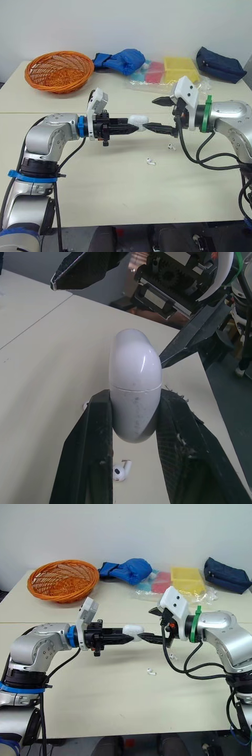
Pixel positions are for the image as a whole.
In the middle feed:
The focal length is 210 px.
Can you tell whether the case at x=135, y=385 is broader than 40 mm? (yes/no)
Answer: no
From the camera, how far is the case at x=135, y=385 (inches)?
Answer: 2.9 in
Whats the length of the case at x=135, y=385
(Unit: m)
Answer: 0.048 m
